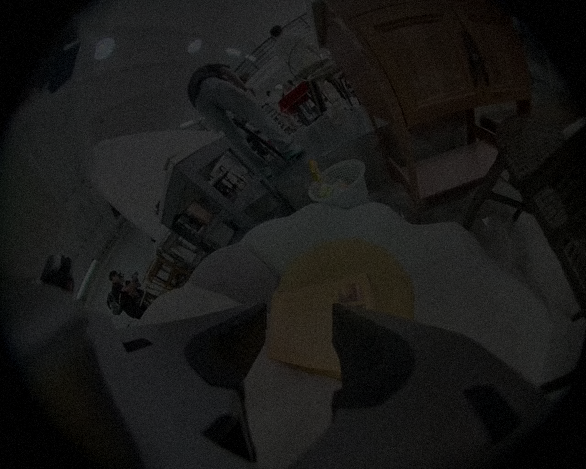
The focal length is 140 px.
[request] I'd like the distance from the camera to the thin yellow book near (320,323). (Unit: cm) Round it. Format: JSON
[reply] {"value_cm": 24}
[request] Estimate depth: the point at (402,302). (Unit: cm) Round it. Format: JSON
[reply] {"value_cm": 20}
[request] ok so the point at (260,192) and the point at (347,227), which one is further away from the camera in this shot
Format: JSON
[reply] {"value": "point at (260,192)"}
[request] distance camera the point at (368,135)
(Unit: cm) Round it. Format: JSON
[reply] {"value_cm": 57}
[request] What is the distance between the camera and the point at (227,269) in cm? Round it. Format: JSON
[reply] {"value_cm": 45}
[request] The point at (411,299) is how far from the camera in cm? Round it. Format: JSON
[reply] {"value_cm": 20}
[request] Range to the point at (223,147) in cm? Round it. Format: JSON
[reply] {"value_cm": 64}
